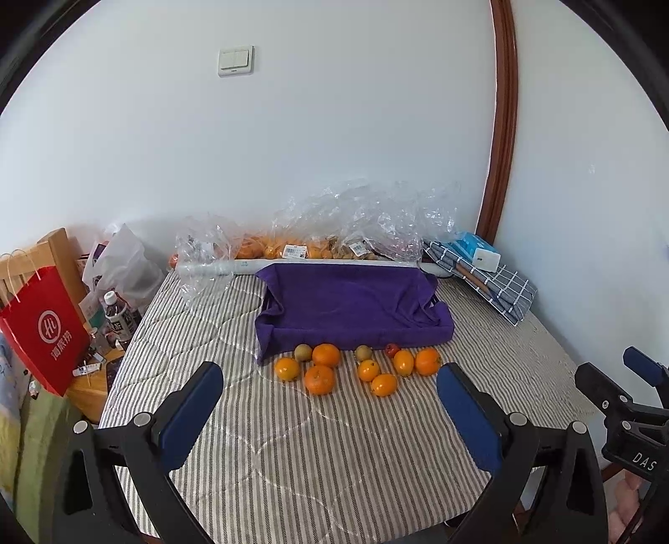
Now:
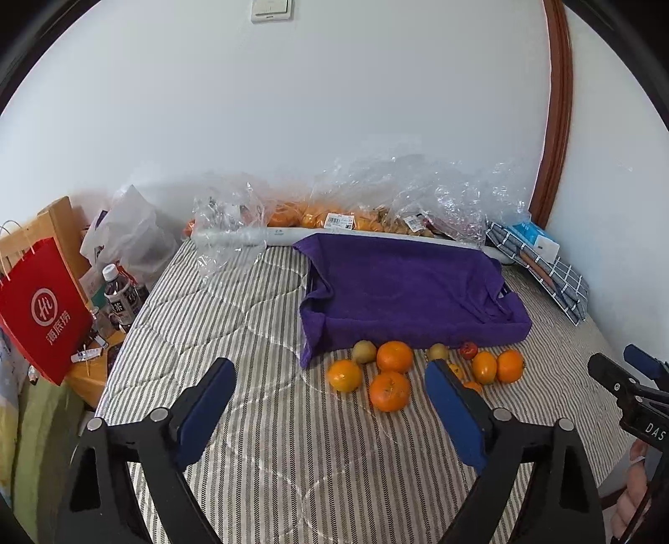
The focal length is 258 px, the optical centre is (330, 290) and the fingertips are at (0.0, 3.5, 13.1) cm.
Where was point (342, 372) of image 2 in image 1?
[285, 367]
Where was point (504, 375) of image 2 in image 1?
[422, 368]
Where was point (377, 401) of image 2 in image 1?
[309, 386]
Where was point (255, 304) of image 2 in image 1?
[226, 321]
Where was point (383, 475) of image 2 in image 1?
[314, 440]
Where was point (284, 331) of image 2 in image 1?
[247, 339]
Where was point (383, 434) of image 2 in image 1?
[314, 410]
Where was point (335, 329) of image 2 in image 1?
[283, 337]
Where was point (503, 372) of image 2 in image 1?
[421, 366]
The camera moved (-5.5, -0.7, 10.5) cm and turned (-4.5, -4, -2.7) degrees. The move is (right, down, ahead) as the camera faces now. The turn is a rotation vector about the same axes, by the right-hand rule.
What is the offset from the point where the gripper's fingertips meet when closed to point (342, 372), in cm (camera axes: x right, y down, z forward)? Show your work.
Same point in image 1: (285, 367)
Lens distortion: too large to triangulate
Depth ≈ 24.2 cm
Right of the camera ≈ 1.2 cm
Down from the camera ≈ 8.1 cm
From the fingertips = (right, down, depth) - fingertips = (1.2, 8.1, 24.2) - (0.0, 3.5, 13.1) = (1.2, 4.6, 11.1) cm
If I closed now, would that point be between the fingertips? no
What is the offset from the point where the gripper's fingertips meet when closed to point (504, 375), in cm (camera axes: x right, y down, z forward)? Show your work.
Same point in image 1: (422, 368)
Lens distortion: too large to triangulate
Depth ≈ 24.4 cm
Right of the camera ≈ 20.8 cm
Down from the camera ≈ 10.2 cm
From the fingertips = (right, down, depth) - fingertips = (20.8, 10.2, 24.4) - (0.0, 3.5, 13.1) = (20.8, 6.7, 11.3) cm
If I closed now, would that point be between the fingertips? no
